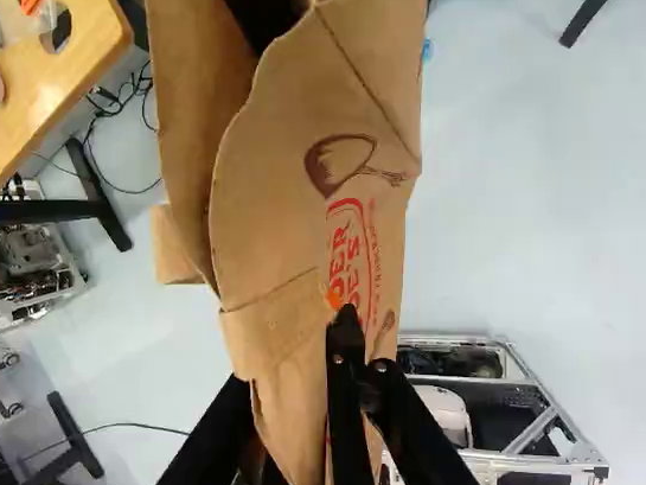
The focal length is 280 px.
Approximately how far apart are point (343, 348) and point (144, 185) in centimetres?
145.5

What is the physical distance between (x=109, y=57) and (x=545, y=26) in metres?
1.14

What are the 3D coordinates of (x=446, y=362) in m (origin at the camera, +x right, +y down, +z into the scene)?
(0.412, 0.402, 0.951)

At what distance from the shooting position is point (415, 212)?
1.01m

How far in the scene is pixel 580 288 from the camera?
3.024 ft

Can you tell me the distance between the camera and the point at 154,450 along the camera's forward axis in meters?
1.50

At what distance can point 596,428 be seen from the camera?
0.97m

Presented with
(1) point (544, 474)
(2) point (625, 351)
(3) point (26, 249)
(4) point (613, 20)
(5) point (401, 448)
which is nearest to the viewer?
(5) point (401, 448)

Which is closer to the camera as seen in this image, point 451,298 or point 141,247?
point 451,298

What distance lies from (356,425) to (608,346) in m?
1.27

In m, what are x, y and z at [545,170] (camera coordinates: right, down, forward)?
(0.700, -0.228, 0.901)

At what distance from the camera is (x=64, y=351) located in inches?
61.96

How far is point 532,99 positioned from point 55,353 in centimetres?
259.1

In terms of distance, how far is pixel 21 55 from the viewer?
17.68 inches

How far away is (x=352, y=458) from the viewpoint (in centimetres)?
8.9

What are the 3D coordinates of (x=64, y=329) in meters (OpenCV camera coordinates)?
(-1.471, 0.492, 1.545)

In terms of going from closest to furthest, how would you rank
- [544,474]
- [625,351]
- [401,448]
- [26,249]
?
[401,448] < [544,474] < [625,351] < [26,249]

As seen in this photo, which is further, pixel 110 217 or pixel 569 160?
pixel 110 217

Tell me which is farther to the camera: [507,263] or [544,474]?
[507,263]

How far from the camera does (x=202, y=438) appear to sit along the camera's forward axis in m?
0.09

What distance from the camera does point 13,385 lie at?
1.76m

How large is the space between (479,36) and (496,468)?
3.738ft

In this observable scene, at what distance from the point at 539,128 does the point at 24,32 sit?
4.110 feet
